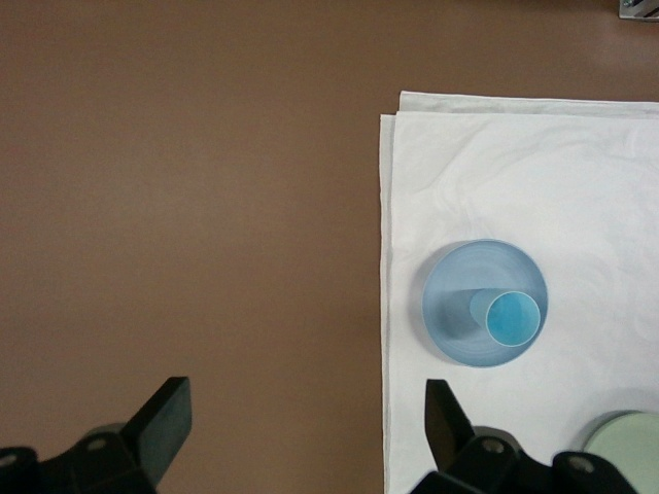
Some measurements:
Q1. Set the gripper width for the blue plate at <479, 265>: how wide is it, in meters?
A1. I'd estimate 0.198 meters.

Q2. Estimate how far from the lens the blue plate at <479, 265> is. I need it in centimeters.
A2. About 61.8 centimeters.

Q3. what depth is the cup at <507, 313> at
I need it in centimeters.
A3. Close to 59.0 centimeters.

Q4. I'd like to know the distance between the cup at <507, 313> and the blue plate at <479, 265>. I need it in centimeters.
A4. It comes to 8.2 centimeters.

